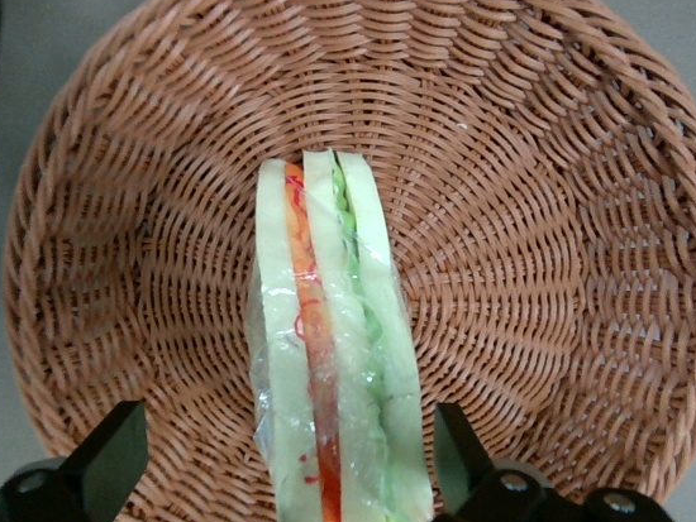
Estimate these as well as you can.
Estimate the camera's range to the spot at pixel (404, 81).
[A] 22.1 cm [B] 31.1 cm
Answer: A
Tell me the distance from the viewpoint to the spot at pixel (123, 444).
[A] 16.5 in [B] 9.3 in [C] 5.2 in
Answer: C
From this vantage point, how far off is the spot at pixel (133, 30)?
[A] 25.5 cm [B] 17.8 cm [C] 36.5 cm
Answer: B
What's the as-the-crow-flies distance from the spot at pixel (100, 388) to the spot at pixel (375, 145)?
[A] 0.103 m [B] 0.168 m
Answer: B
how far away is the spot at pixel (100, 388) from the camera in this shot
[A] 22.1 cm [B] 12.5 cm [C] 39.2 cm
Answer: A
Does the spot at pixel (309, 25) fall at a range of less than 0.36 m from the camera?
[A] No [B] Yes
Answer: B
